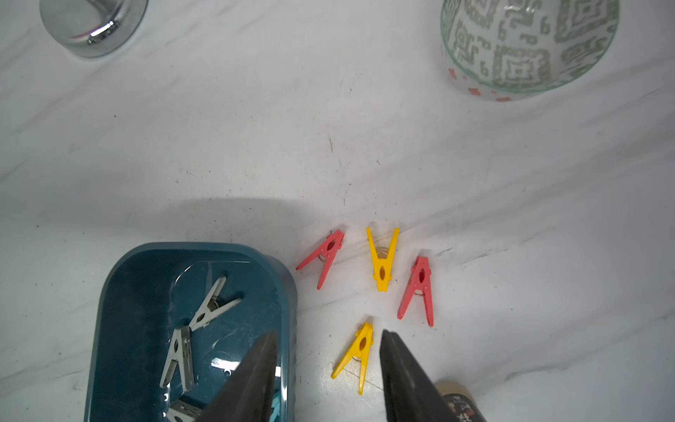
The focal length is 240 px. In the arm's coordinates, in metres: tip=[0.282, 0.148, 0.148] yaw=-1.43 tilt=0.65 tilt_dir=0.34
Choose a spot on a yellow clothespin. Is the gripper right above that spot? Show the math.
Yellow clothespin: at (356, 353)
Going straight down, the gripper lands at: (352, 293)
Gap right in the image ~ 0.004 m
Gap up in the image ~ -0.046 m
Image right, in the arm's axes = (cos(yaw), sin(yaw)) = (cos(-1.43), sin(-1.43)) = (0.140, -0.990)
Image up, in the arm's axes = (-sin(yaw), cos(yaw)) = (0.990, 0.140)
Move = gap right * image right + gap up * image up = 0.004 * (0.140, -0.990) + (-0.046) * (0.990, 0.140) = (-0.045, -0.010) m
Goal = tip + move = (0.282, 0.148) + (-0.045, -0.010) = (0.237, 0.138) m
Length of the move = sqrt((-0.045)**2 + (-0.010)**2) = 0.046 m
Lined up (within 0.02 m)? 0.046 >= 0.02, so no
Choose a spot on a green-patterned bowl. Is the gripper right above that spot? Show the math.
Green-patterned bowl: at (529, 47)
Going straight down, the gripper lands at: (352, 293)
Gap right in the image ~ 0.164 m
Gap up in the image ~ 0.209 m
Image right, in the arm's axes = (cos(yaw), sin(yaw)) = (cos(-1.43), sin(-1.43)) = (0.140, -0.990)
Image up, in the arm's axes = (-sin(yaw), cos(yaw)) = (0.990, 0.140)
Move = gap right * image right + gap up * image up = 0.164 * (0.140, -0.990) + 0.209 * (0.990, 0.140) = (0.230, -0.133) m
Goal = tip + move = (0.282, 0.148) + (0.230, -0.133) = (0.512, 0.015) m
Length of the move = sqrt(0.230**2 + (-0.133)**2) = 0.266 m
Lined up (within 0.02 m)? 0.266 >= 0.02, so no
